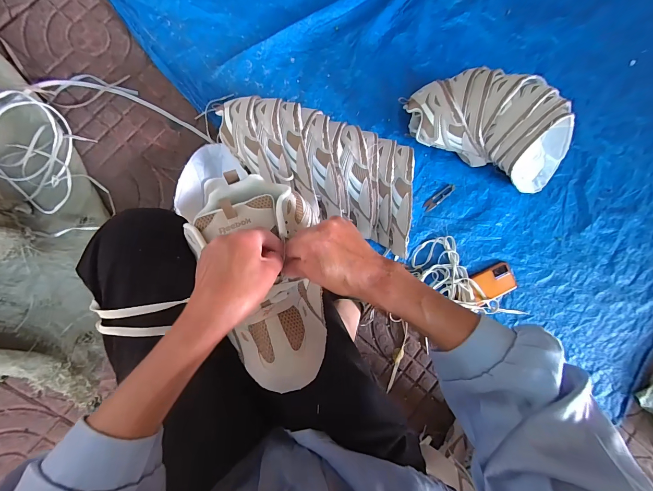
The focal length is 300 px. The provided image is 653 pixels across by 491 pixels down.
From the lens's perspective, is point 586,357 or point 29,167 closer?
point 29,167

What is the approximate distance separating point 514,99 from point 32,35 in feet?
3.399

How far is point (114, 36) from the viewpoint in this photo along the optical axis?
0.674 metres

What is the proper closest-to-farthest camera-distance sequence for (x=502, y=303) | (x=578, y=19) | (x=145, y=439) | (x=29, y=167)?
1. (x=145, y=439)
2. (x=29, y=167)
3. (x=502, y=303)
4. (x=578, y=19)

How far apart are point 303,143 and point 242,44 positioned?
1.146ft

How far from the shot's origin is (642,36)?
86.5 cm

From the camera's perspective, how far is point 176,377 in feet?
0.689

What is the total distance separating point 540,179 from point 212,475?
3.087 feet

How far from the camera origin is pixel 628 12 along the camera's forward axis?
2.811ft

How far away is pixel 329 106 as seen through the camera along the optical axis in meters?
0.730

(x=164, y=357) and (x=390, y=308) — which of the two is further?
(x=390, y=308)

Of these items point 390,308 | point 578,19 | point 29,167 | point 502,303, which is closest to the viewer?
point 390,308

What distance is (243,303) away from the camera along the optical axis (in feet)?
0.768

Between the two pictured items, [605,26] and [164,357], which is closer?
[164,357]

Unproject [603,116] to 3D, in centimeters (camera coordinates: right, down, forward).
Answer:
(77.9, -36.3, 83.2)

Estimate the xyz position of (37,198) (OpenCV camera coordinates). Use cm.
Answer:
(-59.2, -9.7, 60.7)

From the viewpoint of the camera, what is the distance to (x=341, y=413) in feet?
1.178

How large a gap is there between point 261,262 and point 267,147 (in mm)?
386

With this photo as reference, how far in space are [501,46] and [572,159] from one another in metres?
0.366

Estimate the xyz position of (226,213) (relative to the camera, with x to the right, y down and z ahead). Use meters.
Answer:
(-0.107, -0.034, 0.317)

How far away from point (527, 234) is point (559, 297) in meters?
0.188

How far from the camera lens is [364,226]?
2.098 feet

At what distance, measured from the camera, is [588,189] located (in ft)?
2.637
